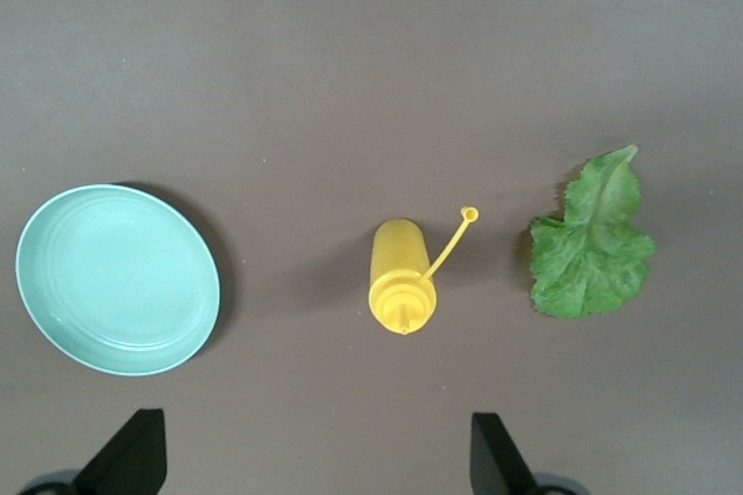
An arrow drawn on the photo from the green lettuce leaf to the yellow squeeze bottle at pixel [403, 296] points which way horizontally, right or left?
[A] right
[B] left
B
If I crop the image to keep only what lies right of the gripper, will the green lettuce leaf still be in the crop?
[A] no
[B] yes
B
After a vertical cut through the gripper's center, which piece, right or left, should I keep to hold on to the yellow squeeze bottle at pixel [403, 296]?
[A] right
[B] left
A
